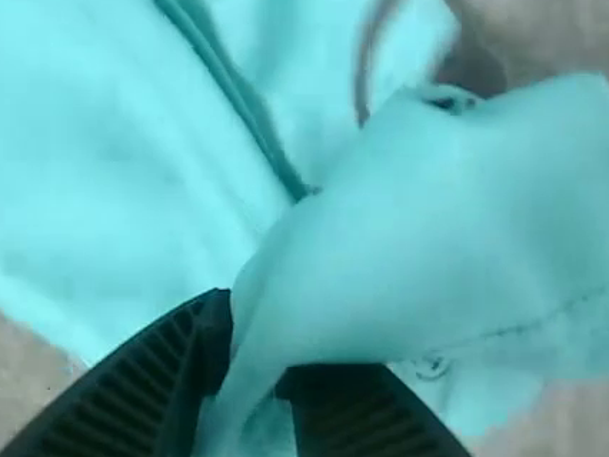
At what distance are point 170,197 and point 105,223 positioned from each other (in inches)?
0.64

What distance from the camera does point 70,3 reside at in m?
0.136

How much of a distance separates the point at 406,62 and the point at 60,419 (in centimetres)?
9.4

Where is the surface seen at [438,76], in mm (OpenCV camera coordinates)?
(30, -35, 146)

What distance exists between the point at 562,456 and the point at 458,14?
0.420 feet

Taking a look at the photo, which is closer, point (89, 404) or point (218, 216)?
point (89, 404)

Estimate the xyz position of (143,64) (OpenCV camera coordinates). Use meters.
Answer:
(-0.035, -0.035, 0.137)

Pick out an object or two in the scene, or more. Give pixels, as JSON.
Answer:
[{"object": "teal shirt", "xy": [452, 237]}]

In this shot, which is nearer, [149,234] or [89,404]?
[89,404]

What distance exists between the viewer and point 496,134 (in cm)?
11.0

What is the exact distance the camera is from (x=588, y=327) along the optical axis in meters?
0.131

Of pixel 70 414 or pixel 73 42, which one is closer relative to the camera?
pixel 70 414

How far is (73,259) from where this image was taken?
5.85 inches

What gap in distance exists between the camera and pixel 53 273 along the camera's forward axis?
0.489ft

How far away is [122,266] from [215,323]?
0.042 metres

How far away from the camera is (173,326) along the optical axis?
0.380ft

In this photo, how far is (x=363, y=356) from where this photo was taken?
0.120 meters

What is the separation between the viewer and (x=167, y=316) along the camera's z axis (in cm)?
11.8
